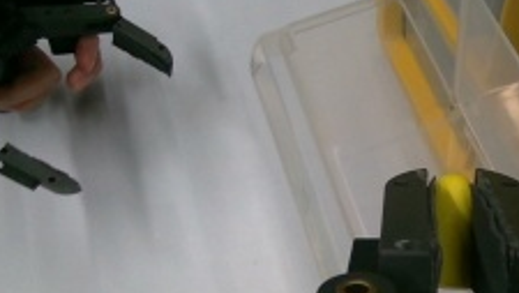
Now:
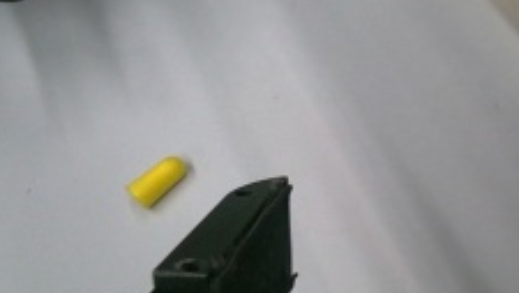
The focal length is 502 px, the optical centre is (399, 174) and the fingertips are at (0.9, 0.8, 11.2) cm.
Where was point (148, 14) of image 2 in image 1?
[172, 176]
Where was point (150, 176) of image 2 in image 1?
out of view
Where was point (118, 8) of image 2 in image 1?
[150, 165]
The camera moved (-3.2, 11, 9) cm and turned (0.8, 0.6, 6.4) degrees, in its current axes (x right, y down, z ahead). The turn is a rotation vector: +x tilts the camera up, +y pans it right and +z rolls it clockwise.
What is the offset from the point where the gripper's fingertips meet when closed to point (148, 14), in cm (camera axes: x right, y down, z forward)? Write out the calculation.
Match in image 1: (172, 176)
Lens distortion: small
Corrected for the turn = (172, 176) rotated by (-0.8, -0.6, -6.4) degrees = (168, 209)
Shift in y = 209 - 14 = 195 px
Pixels from centre = 209 - 174 = 35 px
Depth = (focal length * move down - pixels from centre * move ahead) / shift = (502 * 11 - 35 * 9) / 195 = (5522 - 315) / 195 = 5207 / 195 = 26.7 cm
Right of the camera = (x - centre x) * depth / focal length = (148 - 399) * 26.7 / 502 = -13.3 cm
Down from the camera = (y - centre y) * depth / focal length = (14 - 174) * 26.7 / 502 = -8.5 cm
Offset = (right, down, depth) - fingertips = (-13.3, -8.5, 26.7) - (0.9, 0.8, 11.2) = (-14.2, -9.3, 15.5) cm
Between the fingers? no
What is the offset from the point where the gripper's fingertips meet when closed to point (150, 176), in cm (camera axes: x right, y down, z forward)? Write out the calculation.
Match in image 1: out of view, so can't triangulate
Depth by eye ~ 21.4 cm
Right of the camera = (x - centre x) * depth / focal length = (150 - 399) * 21.4 / 502 = -10.6 cm
Down from the camera = (y - centre y) * depth / focal length = (176 - 174) * 21.4 / 502 = 0.1 cm
Offset = (right, down, depth) - fingertips = (-10.6, 0.1, 21.4) - (0.9, 0.8, 11.2) = (-11.5, -0.7, 10.2) cm
Between the fingers? no
